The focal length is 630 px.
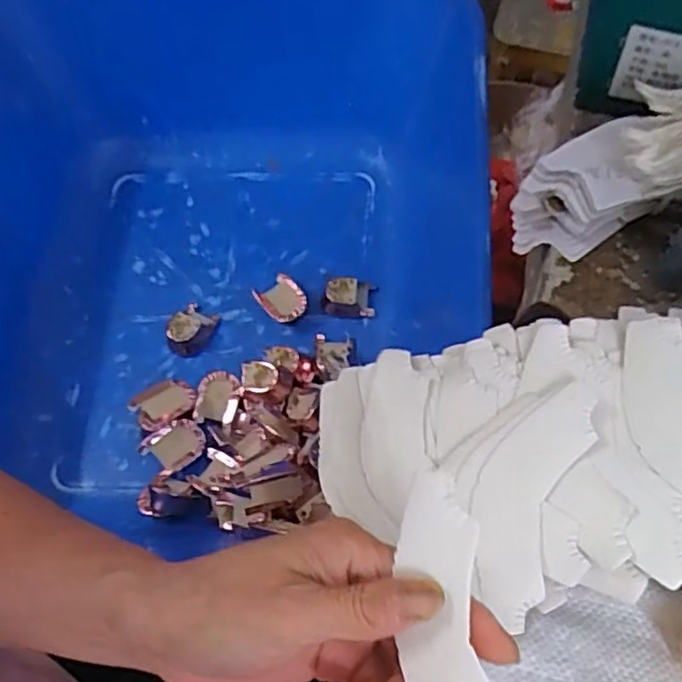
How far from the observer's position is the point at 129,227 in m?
0.763

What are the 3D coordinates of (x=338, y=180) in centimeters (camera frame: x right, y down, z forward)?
(0.3, -17.0, 76.1)

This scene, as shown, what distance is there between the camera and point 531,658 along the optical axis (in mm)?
260

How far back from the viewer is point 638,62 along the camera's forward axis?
0.394m

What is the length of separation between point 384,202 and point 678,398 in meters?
0.499

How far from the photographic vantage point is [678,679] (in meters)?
0.251

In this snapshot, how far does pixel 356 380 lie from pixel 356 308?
33.1cm

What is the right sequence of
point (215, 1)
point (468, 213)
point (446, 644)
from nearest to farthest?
point (446, 644) < point (468, 213) < point (215, 1)

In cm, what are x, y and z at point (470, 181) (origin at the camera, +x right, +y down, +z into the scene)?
(13.0, -14.8, 64.5)

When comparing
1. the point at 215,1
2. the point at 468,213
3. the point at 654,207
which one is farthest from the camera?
the point at 215,1

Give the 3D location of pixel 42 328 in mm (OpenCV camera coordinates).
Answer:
(-301, -4, 703)

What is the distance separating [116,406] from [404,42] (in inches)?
17.93

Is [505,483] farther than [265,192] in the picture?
No

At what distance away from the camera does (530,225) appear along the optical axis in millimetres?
391

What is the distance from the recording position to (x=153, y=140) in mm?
786

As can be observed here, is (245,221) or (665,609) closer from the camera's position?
(665,609)

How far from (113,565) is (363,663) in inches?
4.09

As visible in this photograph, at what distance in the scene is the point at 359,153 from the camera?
0.754 m

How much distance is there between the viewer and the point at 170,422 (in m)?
0.605

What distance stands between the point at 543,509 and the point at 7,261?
0.648m

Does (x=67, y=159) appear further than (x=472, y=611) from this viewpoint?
Yes

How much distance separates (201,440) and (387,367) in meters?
0.326

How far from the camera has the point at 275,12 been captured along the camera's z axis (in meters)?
0.727
